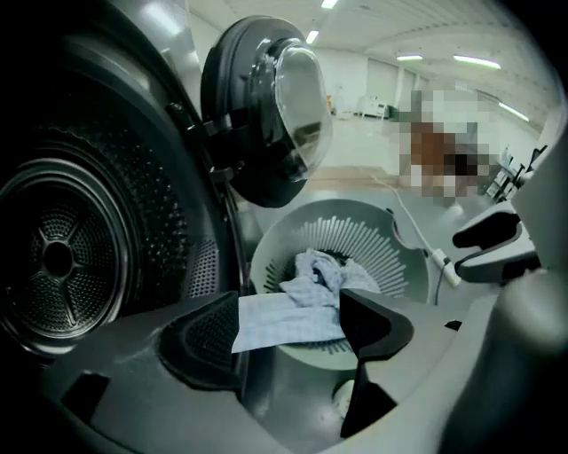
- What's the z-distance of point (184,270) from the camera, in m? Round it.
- About 0.19 m
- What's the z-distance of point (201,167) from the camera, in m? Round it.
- About 0.16 m
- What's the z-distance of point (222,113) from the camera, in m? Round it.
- About 0.13 m
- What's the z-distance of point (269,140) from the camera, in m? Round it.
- About 0.18 m
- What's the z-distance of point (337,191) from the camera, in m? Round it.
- About 0.79 m
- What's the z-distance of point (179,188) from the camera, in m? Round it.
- About 0.16 m
